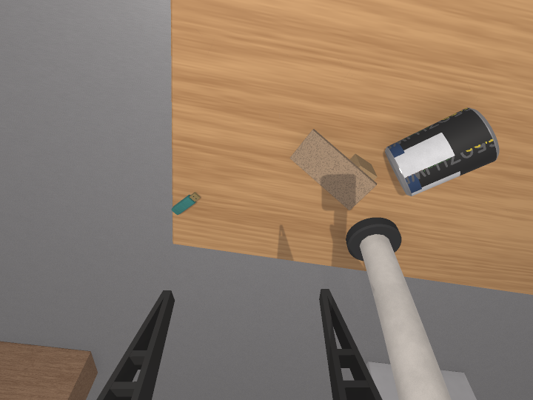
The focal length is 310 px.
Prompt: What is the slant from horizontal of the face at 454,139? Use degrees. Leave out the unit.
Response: 48

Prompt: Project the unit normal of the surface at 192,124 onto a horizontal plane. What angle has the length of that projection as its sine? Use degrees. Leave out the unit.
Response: 0

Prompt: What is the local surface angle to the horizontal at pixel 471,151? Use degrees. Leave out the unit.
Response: 15

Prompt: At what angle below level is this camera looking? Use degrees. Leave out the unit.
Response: 53

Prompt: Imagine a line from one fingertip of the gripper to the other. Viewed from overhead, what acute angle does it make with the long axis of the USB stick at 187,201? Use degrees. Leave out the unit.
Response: 38

